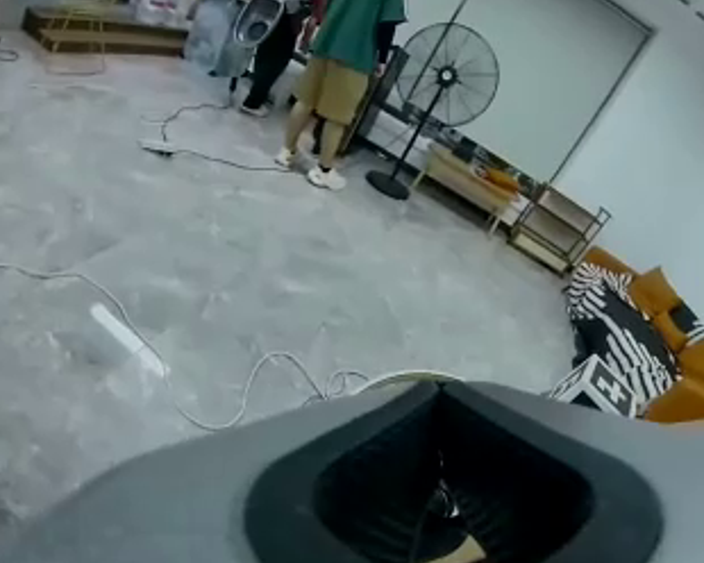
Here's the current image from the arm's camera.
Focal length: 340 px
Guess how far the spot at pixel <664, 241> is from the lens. about 2.426 meters
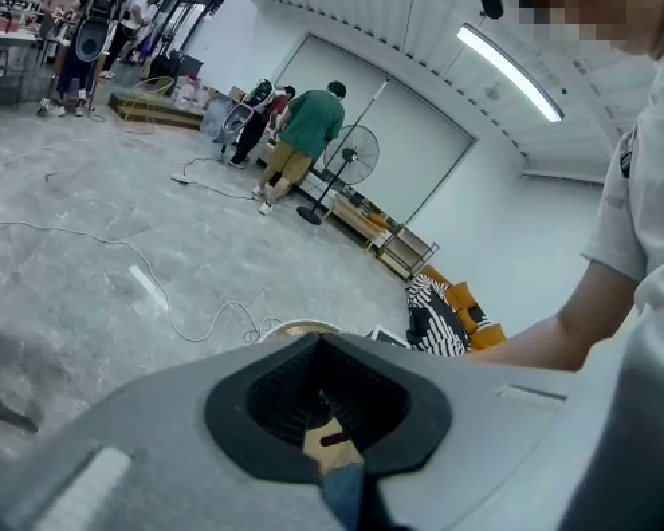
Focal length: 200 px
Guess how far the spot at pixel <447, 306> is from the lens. about 2.401 meters
